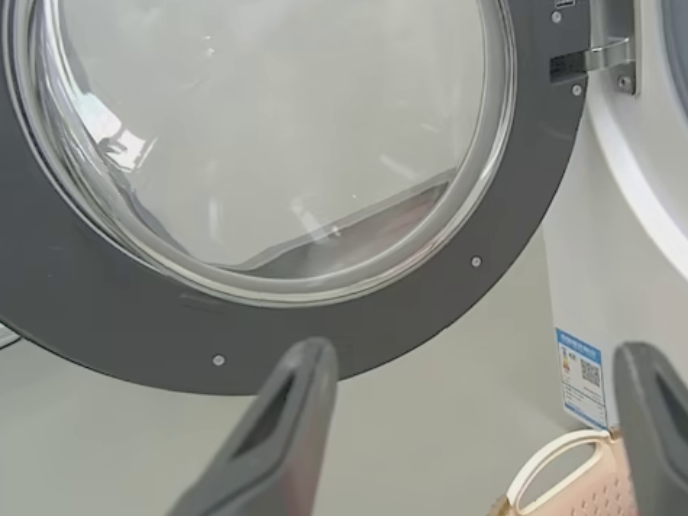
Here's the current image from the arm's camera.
Q1. Pixel 394,71 and pixel 596,216: how much farther off is the second one? In centimetres, please. Answer in JSON.
A1. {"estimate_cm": 15.3}

Q2. Pixel 71,171 and pixel 362,318: how much farther off is the second one? In centimetres, please. Answer in JSON.
A2. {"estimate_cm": 9.9}

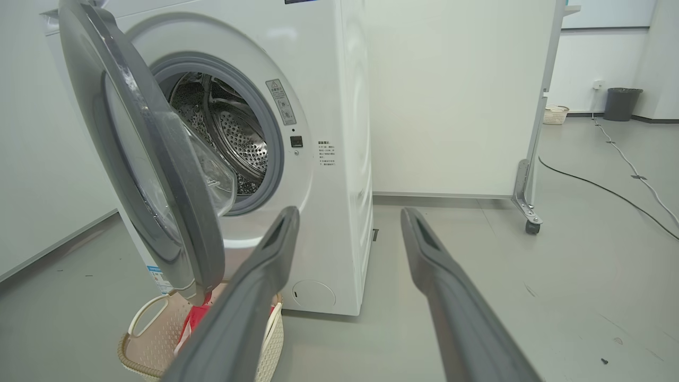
Q3. Pixel 316,246 and pixel 51,141: how much farther off is the second one? In centimetres, please. Answer in JSON.
A3. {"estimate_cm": 32.2}

Q4. Pixel 278,36 and pixel 327,292: how much farther off is the second one? In centimetres, please. Answer in JSON.
A4. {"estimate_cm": 21.4}

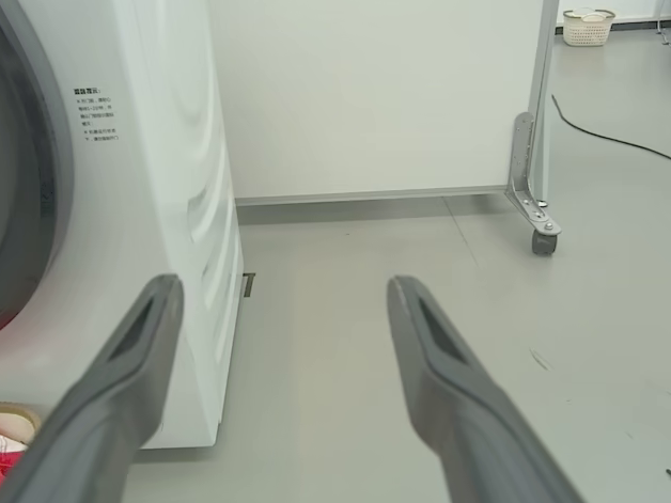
Q5. Pixel 535,43 and pixel 284,235: how much farther off is the second one? In centimetres, please. Answer in JSON.
A5. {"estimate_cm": 28.2}

